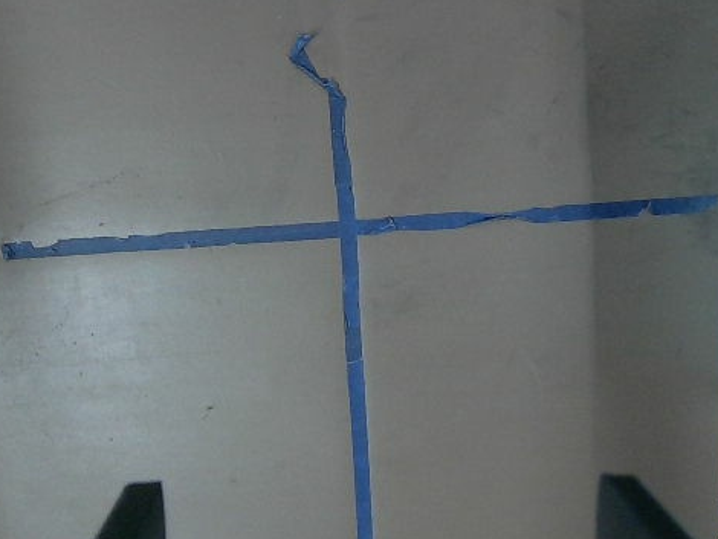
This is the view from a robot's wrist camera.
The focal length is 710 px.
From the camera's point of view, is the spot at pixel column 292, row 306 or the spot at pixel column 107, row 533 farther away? The spot at pixel column 292, row 306.
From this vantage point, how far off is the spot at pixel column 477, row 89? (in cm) About 41 centimeters.
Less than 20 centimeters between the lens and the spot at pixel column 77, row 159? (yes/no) No.
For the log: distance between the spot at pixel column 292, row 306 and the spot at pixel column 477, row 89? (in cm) About 17 centimeters.
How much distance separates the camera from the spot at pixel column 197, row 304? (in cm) About 43 centimeters.
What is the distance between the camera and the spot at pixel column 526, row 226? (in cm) About 43 centimeters.
